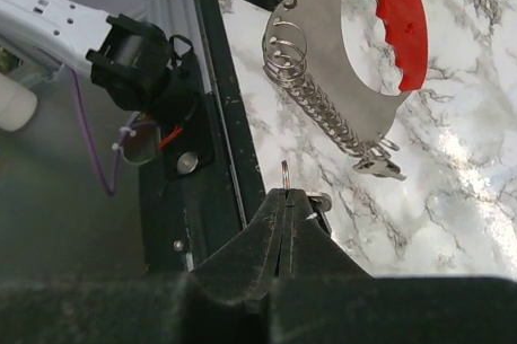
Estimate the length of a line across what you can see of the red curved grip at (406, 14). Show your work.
Real span ≈ 2.3 cm
Edge pixels: (384, 23), (422, 9)
Span in the image = sqrt((422 - 384)^2 + (23 - 9)^2) = 40 px
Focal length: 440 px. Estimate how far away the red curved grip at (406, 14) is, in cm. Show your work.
Distance = focal length * real span / span in the image = 440 * 2.3 / 40 = 25.3 cm
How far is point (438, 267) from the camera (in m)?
0.372
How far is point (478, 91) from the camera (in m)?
0.432
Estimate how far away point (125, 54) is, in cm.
47.1
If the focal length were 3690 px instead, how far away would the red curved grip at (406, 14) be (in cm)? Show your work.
Distance = focal length * real span / span in the image = 3690 * 2.3 / 40 = 212.2 cm
